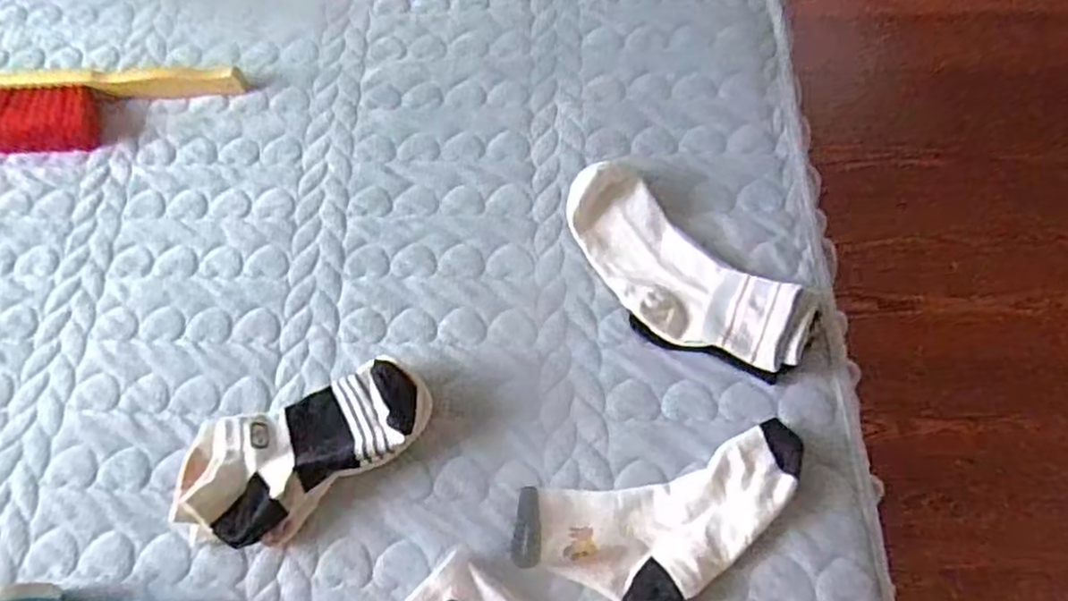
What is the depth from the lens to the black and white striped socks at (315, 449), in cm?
54.9
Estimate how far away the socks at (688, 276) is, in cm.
59.8
